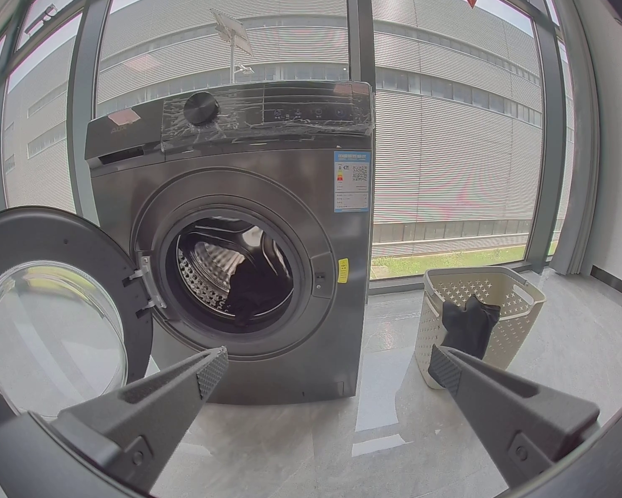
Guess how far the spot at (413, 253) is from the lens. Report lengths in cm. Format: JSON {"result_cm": 117.1}
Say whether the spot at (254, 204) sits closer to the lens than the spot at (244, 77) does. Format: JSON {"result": true}
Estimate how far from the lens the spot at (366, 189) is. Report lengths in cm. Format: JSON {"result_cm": 38.5}
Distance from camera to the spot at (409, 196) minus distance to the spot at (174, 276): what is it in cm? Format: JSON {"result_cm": 56.0}
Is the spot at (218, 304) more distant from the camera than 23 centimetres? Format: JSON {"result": true}
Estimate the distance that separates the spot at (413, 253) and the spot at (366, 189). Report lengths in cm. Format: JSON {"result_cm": 93.2}
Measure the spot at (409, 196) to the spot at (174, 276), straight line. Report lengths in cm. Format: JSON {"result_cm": 105.4}
